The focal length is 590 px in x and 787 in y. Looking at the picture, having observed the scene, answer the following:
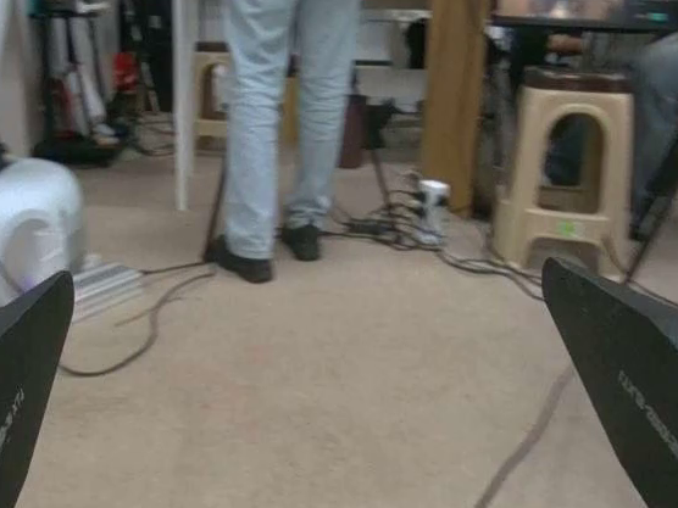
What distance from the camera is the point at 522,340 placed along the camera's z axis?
1442 millimetres

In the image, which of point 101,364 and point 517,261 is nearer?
point 101,364

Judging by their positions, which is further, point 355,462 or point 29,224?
point 29,224

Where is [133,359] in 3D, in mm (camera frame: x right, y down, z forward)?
(-438, 169, 1208)

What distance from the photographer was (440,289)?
5.412 feet

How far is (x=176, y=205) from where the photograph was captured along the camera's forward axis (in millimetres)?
2123

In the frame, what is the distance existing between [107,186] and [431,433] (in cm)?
162.9

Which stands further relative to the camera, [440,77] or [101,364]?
[440,77]

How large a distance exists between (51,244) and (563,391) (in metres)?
1.188

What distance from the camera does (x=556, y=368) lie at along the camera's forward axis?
1.337 meters

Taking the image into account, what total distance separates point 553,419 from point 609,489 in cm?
16.5

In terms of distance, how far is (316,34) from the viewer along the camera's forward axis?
5.241 ft

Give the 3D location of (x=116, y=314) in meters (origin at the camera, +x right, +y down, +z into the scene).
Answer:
(-0.538, 0.110, 1.367)

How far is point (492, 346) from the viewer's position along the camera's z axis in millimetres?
1395

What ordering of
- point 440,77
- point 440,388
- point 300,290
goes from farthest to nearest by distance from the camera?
point 440,77, point 300,290, point 440,388

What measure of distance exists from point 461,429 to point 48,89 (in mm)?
2288

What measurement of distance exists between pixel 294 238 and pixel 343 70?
39.5 centimetres

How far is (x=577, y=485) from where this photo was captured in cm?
102.6

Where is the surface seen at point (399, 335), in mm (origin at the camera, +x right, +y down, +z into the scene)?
(133, 144, 1402)

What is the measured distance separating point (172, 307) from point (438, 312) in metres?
0.664

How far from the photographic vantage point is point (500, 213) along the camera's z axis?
186.9cm

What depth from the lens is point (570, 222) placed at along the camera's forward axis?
1.806 metres

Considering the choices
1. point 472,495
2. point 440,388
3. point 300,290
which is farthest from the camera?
point 300,290
